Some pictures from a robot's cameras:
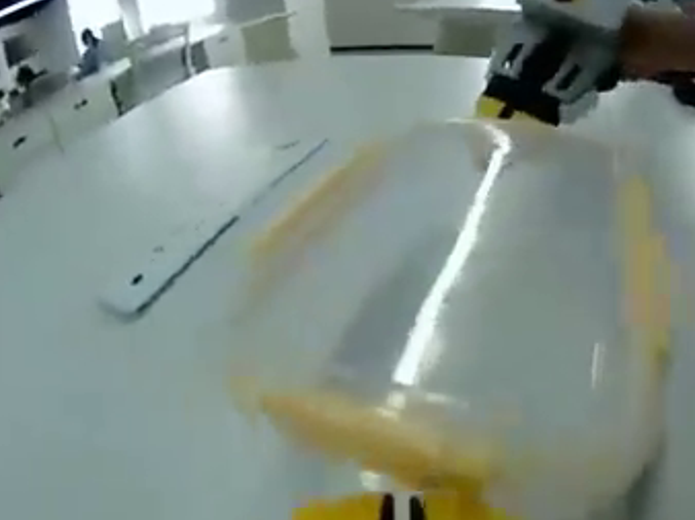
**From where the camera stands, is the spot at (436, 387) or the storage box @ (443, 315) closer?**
the spot at (436, 387)

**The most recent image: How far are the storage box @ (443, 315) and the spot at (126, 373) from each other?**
around 7 inches

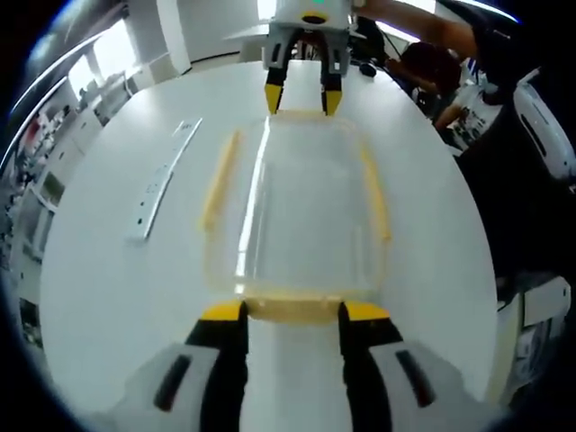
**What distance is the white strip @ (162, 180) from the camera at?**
around 10 inches

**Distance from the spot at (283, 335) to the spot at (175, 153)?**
around 14 inches

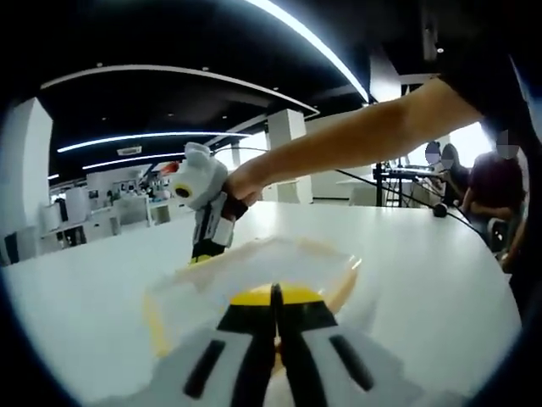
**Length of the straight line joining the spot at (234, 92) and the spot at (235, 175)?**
around 151 inches

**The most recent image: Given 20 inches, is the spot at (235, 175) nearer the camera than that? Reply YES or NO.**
YES

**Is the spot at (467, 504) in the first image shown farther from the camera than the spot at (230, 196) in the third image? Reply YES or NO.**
NO

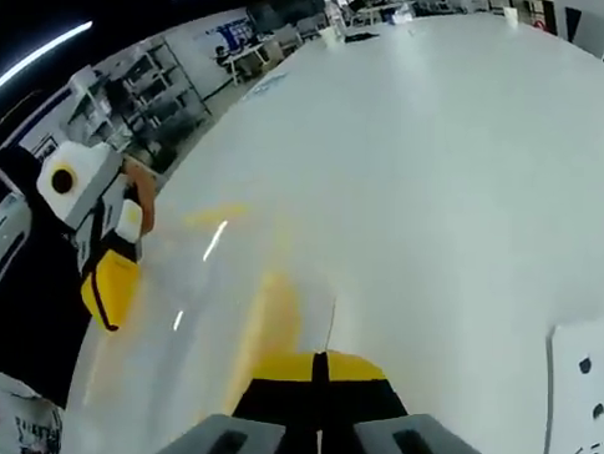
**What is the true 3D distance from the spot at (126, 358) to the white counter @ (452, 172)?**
around 16 inches

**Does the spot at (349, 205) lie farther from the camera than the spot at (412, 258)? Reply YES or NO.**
YES

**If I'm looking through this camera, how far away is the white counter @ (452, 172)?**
around 8 inches

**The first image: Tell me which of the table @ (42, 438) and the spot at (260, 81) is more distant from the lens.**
the spot at (260, 81)

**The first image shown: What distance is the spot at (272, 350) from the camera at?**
around 9 inches

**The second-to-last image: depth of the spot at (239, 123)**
around 202 inches

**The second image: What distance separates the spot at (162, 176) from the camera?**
around 11 inches

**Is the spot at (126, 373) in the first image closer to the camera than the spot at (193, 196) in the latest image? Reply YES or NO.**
YES

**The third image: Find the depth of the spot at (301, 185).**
around 182 inches

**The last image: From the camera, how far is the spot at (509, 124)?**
around 9 inches

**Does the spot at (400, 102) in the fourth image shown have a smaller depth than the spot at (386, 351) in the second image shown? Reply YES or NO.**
NO

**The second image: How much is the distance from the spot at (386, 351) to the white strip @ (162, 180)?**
around 14 inches

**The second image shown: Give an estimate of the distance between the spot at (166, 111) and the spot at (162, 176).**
around 12 inches

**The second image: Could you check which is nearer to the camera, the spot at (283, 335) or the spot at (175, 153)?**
the spot at (283, 335)

